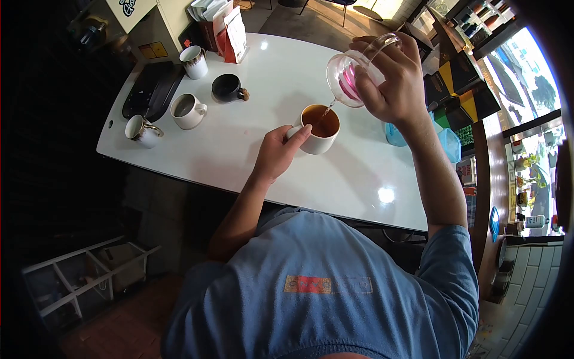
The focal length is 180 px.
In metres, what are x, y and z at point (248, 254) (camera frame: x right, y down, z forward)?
(-0.059, 0.100, 0.249)

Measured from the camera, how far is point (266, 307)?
0.161 meters

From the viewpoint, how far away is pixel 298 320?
0.145 m

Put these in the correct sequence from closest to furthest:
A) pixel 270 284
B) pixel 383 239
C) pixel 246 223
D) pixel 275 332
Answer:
pixel 275 332 → pixel 270 284 → pixel 246 223 → pixel 383 239

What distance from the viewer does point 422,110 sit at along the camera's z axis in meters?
0.173

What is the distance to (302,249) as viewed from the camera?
259 millimetres

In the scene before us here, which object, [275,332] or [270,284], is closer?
[275,332]

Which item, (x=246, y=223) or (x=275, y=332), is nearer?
(x=275, y=332)

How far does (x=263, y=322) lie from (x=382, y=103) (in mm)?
263

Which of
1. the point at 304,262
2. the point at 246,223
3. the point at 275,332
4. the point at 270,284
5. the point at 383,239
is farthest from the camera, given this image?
the point at 383,239

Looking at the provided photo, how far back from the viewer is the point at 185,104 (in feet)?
1.430

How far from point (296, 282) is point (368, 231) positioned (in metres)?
1.588

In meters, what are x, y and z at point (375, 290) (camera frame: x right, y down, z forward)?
(0.100, 0.124, 0.173)

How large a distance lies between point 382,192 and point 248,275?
457 mm

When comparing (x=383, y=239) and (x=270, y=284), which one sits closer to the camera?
(x=270, y=284)

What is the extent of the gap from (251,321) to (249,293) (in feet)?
0.120

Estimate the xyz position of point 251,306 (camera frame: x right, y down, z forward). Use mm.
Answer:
(-40, 128, 160)

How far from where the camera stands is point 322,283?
0.190m

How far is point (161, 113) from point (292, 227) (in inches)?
20.23

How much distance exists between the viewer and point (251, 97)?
48.8 centimetres

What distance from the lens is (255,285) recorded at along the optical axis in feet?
0.617

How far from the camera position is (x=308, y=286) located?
0.612 ft

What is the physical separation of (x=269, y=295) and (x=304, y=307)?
0.136ft
